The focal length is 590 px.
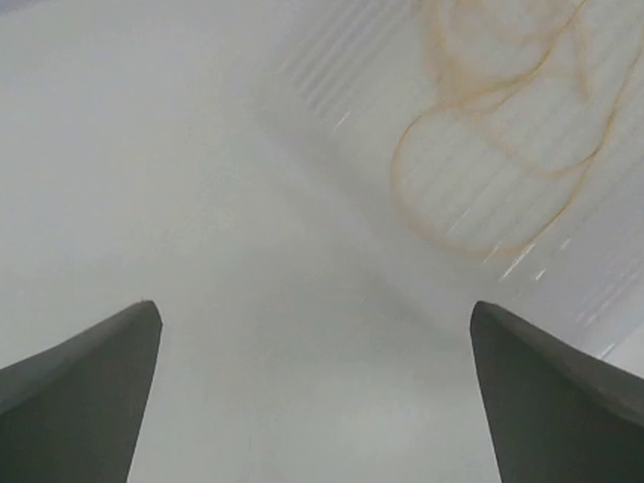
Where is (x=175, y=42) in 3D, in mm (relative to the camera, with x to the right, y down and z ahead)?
(-127, -172, 505)

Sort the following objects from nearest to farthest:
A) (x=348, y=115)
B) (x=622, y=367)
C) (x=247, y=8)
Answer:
(x=622, y=367)
(x=348, y=115)
(x=247, y=8)

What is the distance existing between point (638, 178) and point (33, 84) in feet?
1.668

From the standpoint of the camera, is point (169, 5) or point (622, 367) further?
point (169, 5)

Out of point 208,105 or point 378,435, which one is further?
point 208,105

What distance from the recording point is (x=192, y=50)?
50.0 cm

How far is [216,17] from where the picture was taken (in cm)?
50.1

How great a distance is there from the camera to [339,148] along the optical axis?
45.2 cm

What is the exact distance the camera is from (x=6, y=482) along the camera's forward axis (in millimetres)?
76

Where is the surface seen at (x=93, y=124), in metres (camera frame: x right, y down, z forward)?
(-0.200, -0.102, 0.508)

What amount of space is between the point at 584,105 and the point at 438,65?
11.0 centimetres

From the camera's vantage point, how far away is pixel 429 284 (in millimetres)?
422

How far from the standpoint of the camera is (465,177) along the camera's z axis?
1.401 ft

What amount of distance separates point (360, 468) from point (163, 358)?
0.172 m

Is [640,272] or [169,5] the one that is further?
[169,5]

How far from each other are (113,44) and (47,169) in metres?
0.126

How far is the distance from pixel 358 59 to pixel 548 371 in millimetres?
391

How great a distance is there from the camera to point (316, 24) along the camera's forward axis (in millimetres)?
477

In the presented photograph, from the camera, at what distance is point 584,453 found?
0.086 meters

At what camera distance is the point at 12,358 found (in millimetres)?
483

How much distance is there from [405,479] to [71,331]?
0.289 meters

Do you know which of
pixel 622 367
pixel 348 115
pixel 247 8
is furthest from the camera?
pixel 247 8

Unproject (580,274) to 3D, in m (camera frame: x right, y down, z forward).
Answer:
(0.177, 0.023, 0.400)
